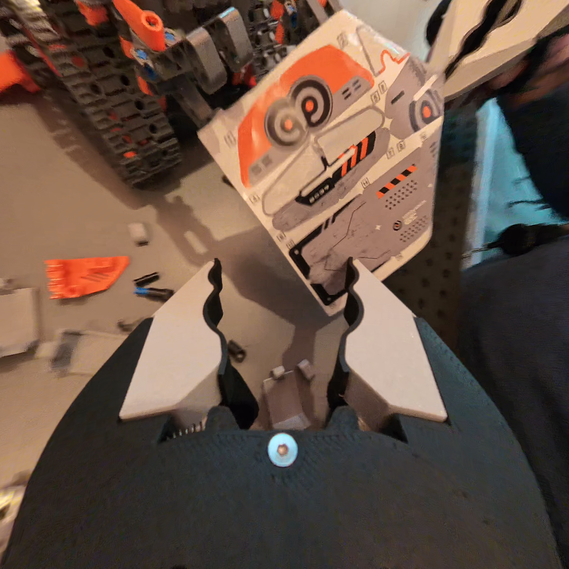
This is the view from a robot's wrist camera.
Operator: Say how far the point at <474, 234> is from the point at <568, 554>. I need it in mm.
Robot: 2384
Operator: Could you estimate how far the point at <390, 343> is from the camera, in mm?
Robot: 78
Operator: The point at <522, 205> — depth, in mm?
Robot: 2174
